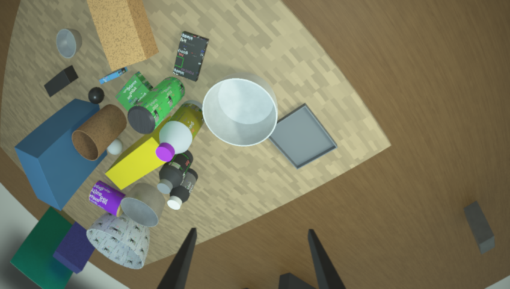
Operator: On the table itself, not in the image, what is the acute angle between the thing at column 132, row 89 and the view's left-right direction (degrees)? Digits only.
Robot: 38
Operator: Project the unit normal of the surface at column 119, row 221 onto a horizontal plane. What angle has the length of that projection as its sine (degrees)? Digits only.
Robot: 77
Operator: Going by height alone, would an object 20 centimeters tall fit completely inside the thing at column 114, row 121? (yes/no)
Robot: No
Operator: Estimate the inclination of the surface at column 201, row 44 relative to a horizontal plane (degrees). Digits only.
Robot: 1
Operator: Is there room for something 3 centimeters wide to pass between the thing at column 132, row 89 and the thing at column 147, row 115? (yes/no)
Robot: No
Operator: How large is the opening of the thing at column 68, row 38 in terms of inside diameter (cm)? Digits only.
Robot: 6
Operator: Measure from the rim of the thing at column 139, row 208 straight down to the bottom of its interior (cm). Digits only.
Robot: 6
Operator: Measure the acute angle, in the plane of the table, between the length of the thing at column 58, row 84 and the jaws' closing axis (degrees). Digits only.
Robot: 20
